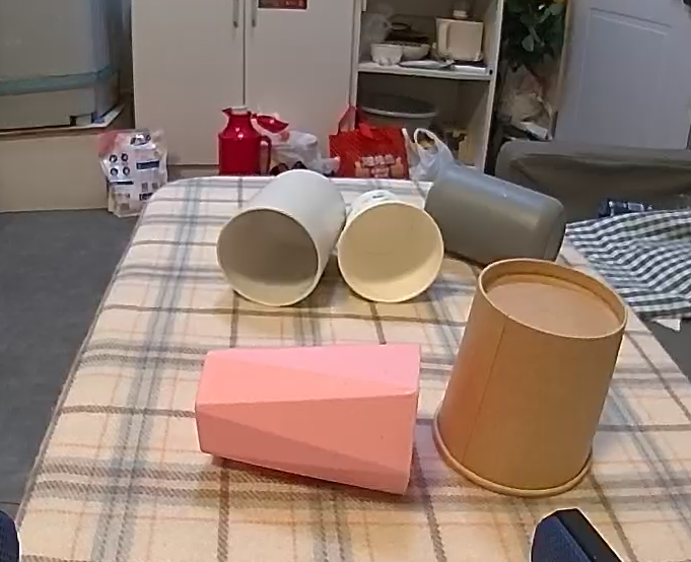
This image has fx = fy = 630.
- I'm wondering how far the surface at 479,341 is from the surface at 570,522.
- About 17.9 centimeters
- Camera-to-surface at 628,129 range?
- About 173.4 centimeters
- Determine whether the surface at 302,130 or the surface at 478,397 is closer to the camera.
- The surface at 478,397
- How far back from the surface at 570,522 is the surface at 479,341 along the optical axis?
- About 17.8 centimeters
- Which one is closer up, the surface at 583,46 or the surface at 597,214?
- The surface at 597,214
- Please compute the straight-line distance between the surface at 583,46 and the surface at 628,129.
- About 43.2 centimeters
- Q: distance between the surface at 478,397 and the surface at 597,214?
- About 100.4 centimeters
